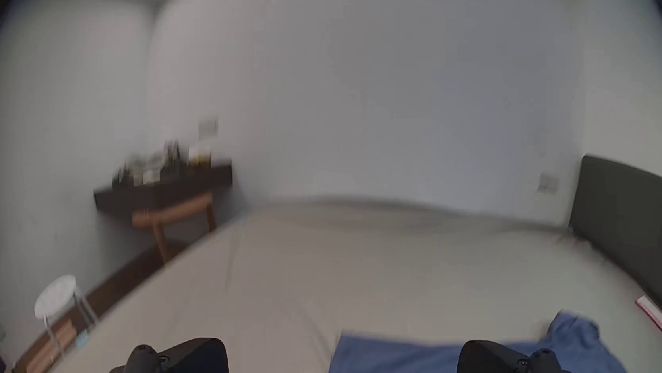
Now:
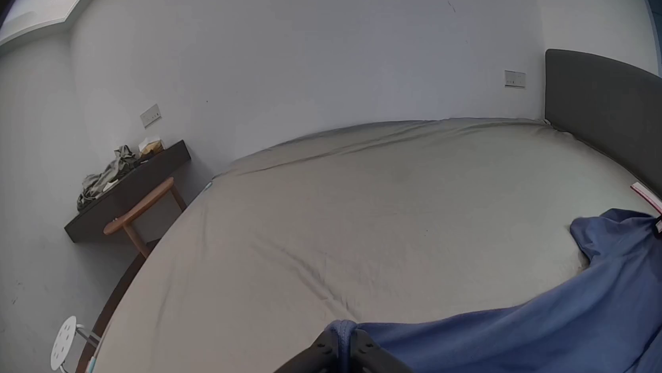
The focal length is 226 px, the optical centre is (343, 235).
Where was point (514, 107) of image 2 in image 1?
[541, 210]
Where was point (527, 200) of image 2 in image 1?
[527, 312]
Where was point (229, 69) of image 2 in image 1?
[292, 113]
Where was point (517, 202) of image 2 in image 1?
[516, 313]
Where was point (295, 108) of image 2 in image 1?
[341, 169]
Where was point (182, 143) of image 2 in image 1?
[229, 166]
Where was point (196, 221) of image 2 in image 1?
[224, 248]
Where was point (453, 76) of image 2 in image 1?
[491, 173]
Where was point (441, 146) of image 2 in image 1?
[463, 242]
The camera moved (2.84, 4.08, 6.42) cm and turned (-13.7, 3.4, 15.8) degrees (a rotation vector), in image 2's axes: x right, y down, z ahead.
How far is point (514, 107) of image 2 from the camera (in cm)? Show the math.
In image 1: (541, 210)
Lens distortion: too large to triangulate
Depth ≈ 97.2 cm
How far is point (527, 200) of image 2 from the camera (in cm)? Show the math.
In image 1: (527, 312)
Lens distortion: too large to triangulate
Depth ≈ 42.0 cm
